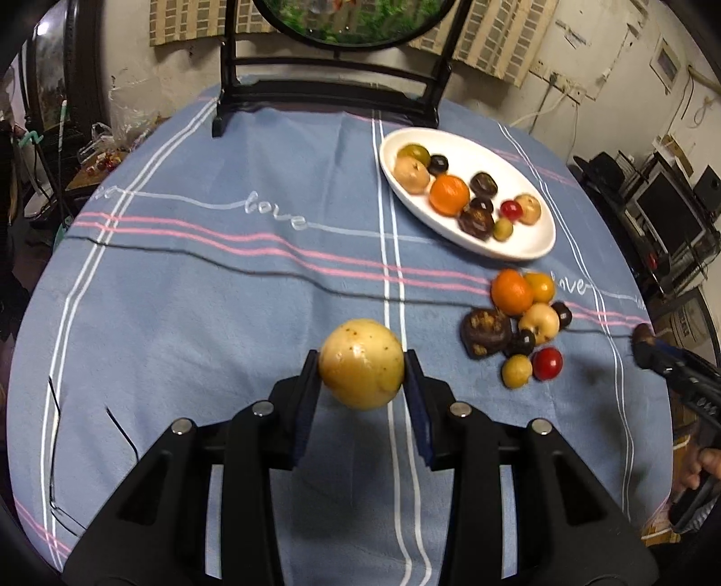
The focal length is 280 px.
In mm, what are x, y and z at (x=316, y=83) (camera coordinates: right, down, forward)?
(-71, -326, 356)

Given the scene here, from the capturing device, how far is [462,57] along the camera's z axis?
679mm

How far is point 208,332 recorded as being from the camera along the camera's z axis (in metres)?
0.18

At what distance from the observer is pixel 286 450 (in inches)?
2.58

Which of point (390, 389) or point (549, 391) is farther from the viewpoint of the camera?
point (549, 391)

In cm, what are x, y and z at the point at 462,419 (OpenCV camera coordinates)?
(3.0, 3.9, 7.1)

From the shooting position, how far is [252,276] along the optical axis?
21.2cm

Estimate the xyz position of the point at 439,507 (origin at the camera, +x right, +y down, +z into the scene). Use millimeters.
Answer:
(56, 155, 141)

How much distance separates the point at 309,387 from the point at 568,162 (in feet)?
5.24

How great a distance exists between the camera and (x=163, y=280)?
19.1cm

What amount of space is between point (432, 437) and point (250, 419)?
54 mm

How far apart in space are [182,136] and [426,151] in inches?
13.77

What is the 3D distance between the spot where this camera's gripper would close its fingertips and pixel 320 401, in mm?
68

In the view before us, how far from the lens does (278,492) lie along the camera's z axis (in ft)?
0.44

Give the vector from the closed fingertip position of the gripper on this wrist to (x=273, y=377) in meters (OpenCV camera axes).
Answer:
(-0.059, 0.029, 0.046)

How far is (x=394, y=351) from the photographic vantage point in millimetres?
113

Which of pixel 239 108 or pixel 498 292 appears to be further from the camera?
pixel 239 108

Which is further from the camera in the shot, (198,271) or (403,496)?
(198,271)

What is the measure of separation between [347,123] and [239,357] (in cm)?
38.1

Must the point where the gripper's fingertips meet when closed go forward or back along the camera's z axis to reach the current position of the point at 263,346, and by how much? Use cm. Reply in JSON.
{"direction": "forward", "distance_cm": 5.6}

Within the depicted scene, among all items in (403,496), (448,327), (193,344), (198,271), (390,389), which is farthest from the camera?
(448,327)

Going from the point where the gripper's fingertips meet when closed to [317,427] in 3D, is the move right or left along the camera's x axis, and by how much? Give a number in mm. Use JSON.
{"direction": "left", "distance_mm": 28}

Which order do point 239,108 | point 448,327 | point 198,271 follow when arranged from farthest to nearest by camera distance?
point 239,108, point 448,327, point 198,271

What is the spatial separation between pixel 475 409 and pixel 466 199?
0.845 ft

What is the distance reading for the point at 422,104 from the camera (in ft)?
1.29

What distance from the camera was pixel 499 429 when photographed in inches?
2.77

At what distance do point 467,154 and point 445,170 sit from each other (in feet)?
0.31
